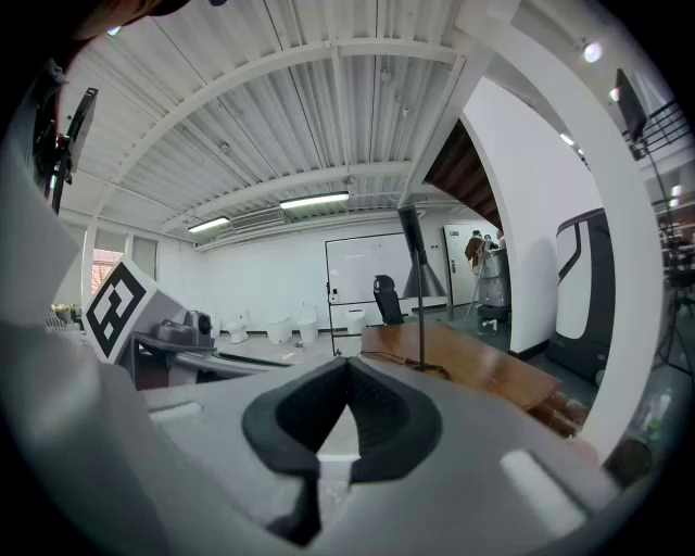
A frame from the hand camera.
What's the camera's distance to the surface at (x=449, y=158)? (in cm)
177.5
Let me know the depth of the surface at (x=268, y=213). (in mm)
3145
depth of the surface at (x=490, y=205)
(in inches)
82.0
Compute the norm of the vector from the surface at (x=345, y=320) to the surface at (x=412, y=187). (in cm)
300.4
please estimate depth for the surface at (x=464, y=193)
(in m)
2.230
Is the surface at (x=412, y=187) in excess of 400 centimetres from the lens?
no
